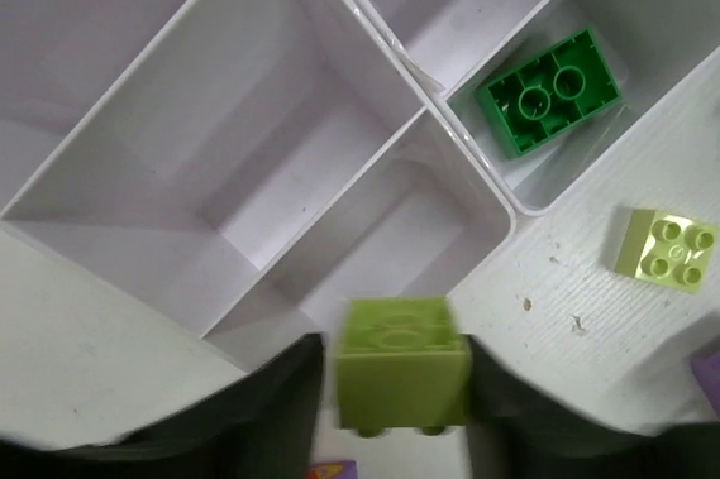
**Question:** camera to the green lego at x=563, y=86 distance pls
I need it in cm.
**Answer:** The camera is 20.1cm from the green lego at x=563, y=86.

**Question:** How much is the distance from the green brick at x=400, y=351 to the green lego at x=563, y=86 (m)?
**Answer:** Best guess: 0.145m.

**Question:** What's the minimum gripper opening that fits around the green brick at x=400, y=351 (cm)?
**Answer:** It measures about 3.1cm.

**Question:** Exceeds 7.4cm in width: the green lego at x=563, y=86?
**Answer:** no

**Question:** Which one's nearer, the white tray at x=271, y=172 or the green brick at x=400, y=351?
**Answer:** Going with the green brick.

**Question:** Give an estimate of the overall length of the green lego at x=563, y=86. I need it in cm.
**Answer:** Estimated 5.0cm.

